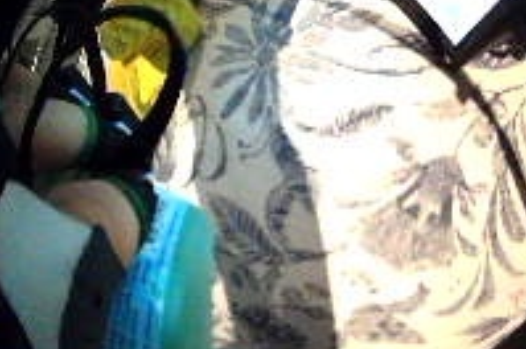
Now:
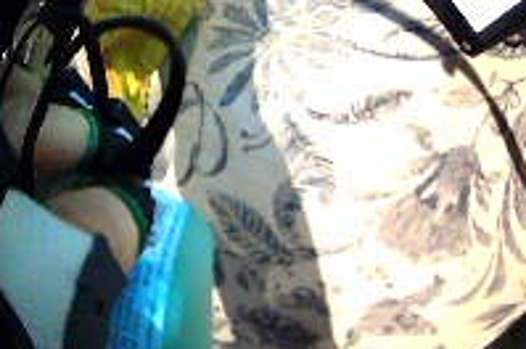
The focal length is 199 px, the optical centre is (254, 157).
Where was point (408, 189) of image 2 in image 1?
[389, 197]
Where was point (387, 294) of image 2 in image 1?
[371, 300]
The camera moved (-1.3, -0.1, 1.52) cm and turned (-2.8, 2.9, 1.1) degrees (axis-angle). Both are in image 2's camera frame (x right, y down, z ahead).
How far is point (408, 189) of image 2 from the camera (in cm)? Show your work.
Same point in image 1: (389, 197)
Lens distortion: too large to triangulate
Depth ≈ 10.6 cm
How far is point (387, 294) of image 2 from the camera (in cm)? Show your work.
Same point in image 1: (371, 300)
Lens distortion: too large to triangulate
Depth ≈ 10.8 cm
